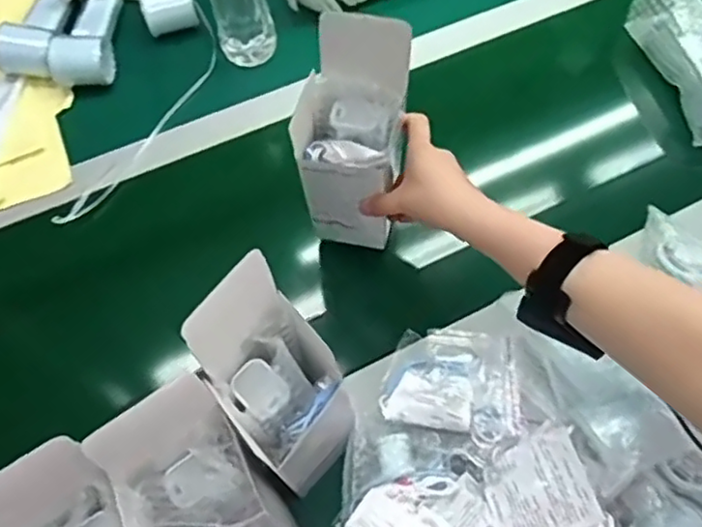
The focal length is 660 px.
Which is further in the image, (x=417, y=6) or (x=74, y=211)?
(x=417, y=6)

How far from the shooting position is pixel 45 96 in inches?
30.13

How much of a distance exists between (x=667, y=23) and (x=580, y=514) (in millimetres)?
559

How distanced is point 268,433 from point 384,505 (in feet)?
0.37

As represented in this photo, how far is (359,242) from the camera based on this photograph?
654mm

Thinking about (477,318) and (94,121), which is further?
(94,121)

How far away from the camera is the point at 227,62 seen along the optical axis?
794 mm

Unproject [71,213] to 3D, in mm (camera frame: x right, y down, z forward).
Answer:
(-293, -54, 704)

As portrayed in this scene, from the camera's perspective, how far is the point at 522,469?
1.664ft

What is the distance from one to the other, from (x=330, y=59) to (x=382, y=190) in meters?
0.11

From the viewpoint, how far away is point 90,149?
2.462 ft

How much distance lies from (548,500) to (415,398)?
0.13m

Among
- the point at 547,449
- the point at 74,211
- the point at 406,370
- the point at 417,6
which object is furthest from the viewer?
the point at 417,6

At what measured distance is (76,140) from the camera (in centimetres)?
75.1

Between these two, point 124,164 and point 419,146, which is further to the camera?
point 124,164

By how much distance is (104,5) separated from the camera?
0.81 metres

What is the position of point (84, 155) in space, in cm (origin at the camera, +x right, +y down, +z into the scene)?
(-29.9, -12.3, 74.8)

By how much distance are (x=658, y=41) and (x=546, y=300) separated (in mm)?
473

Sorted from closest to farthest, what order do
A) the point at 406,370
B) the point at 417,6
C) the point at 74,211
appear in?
the point at 406,370, the point at 74,211, the point at 417,6

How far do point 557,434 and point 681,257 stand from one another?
0.680ft

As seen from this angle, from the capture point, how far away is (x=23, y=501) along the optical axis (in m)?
0.39

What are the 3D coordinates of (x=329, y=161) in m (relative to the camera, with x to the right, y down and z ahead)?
(-0.017, -0.083, 0.528)

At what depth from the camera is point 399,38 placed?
47.7cm
